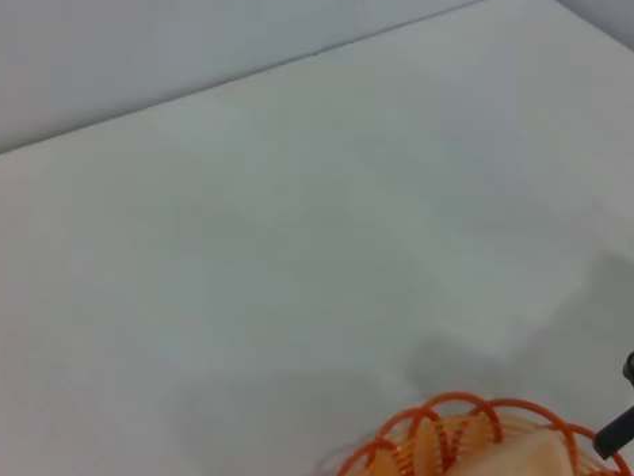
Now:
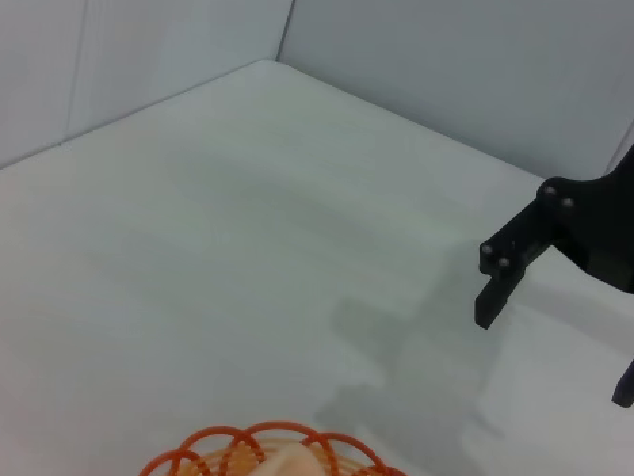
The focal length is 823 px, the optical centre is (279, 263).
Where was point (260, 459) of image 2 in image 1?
[497, 434]
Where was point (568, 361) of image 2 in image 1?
out of view
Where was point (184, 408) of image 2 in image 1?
[411, 357]
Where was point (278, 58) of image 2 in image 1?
out of view
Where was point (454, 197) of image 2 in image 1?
out of view
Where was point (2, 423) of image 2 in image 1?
[241, 333]
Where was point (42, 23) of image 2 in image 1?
out of view
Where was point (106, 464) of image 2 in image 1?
[332, 396]
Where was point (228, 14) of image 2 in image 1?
out of view
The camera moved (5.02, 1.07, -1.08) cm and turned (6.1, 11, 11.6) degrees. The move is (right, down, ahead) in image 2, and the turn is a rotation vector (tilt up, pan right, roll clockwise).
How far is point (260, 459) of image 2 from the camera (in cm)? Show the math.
Match in image 1: (497, 434)
Lens distortion: small
With the camera's turn undone = (497, 434) rotated by (-6.1, -11, -11.6) degrees = (376, 488)
Disparity in x = 376 - 260 = 116 px
Pixels from centre = 376 - 279 = 97 px
Depth = (focal length * move right - pixels from centre * move ahead) / disparity = (823 * 5.02 - 97 * (-1.08)) / 116 = (4131.46 - (-104.76)) / 116 = 4236.22 / 116 = 36.5 cm
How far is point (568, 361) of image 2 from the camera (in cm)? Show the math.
Match in image 1: out of view, so can't triangulate
Depth: about 59.4 cm
